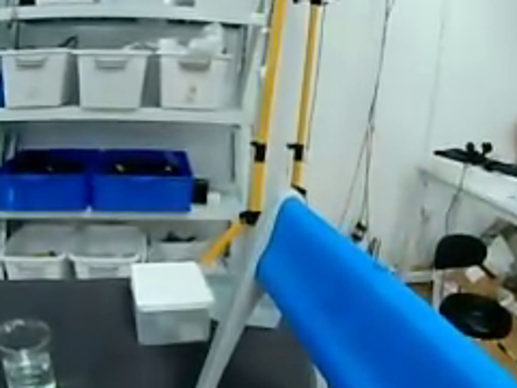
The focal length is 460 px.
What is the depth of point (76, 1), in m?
1.50
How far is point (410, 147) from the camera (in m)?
2.67
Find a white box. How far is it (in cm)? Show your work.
Location: (175, 300)
Edge pixels: (134, 303), (212, 303)
Size in pixels = 212 - 134 = 78 px
Physical size ~ 10.3 cm
Distance from the camera = focal length * physical size / size in pixels = 460 * 10.3 / 78 = 60.7 cm
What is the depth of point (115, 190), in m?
1.75
